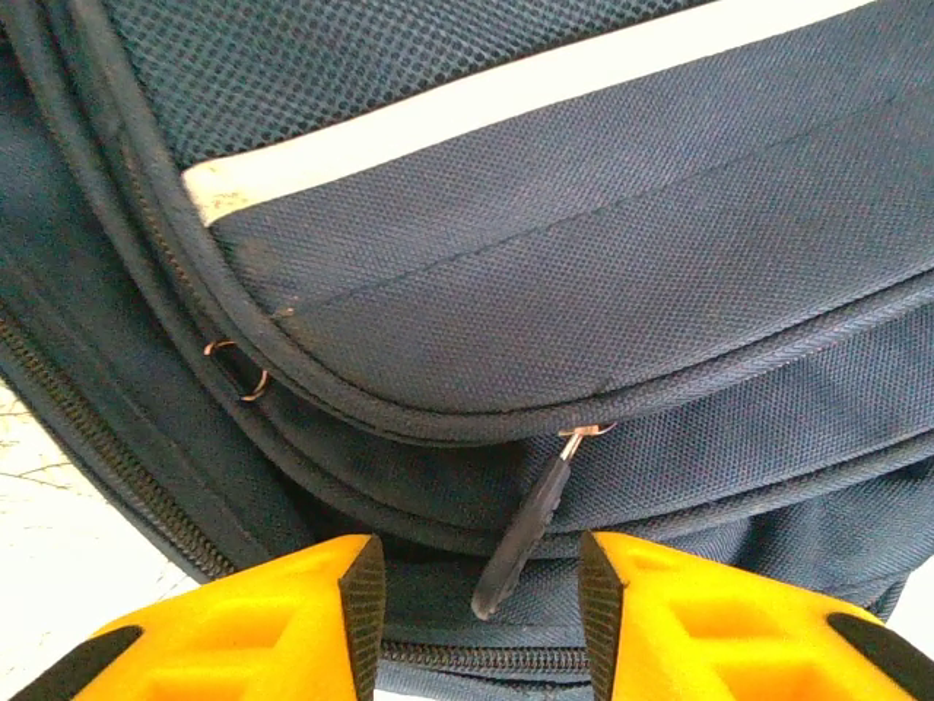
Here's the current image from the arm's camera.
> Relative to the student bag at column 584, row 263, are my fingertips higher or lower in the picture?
Lower
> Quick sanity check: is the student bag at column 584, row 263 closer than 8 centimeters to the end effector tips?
Yes
